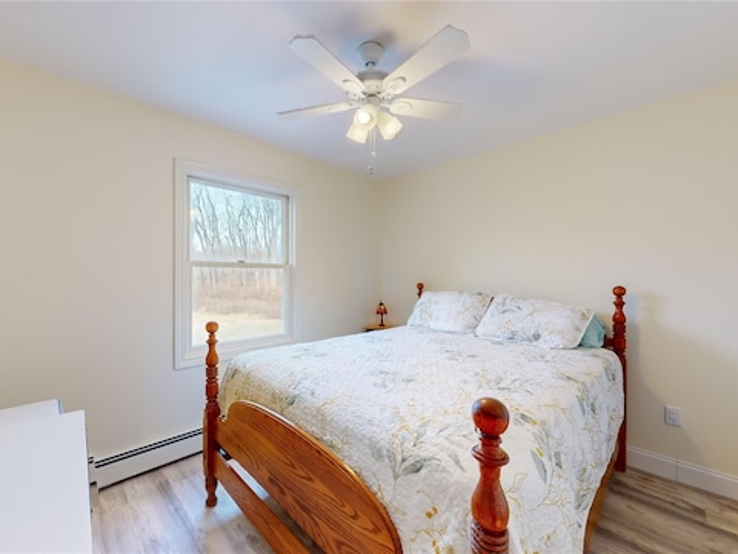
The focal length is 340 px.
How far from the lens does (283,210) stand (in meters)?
2.96

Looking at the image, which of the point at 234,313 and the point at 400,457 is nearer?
the point at 400,457

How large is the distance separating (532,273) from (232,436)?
2.42 meters

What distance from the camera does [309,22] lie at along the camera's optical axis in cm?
144

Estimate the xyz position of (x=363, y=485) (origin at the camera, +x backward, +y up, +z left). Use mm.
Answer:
(-1049, -648, 24)

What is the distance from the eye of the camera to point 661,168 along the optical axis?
228cm

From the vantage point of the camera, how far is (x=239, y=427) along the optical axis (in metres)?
1.58

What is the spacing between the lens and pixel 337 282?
11.1ft

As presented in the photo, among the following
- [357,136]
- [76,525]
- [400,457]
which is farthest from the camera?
[357,136]

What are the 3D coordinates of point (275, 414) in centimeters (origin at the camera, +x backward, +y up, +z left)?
(-140, -58, 40)

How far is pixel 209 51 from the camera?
160 cm

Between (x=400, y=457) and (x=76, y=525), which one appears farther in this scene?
(x=400, y=457)

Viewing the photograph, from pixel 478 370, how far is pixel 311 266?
74.0 inches

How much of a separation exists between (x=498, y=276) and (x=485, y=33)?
1861mm

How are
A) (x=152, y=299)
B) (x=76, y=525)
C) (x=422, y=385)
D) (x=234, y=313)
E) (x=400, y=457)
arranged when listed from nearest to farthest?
(x=76, y=525) < (x=400, y=457) < (x=422, y=385) < (x=152, y=299) < (x=234, y=313)

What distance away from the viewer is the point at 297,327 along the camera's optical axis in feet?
9.84

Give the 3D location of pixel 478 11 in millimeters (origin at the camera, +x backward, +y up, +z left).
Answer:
(-1446, 1101, -444)

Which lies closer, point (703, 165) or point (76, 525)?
point (76, 525)

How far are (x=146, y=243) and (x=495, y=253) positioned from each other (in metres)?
2.69

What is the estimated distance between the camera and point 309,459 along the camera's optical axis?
3.97ft

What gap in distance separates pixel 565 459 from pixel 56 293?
251cm

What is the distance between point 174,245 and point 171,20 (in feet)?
4.31

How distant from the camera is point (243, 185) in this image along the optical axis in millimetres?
2621
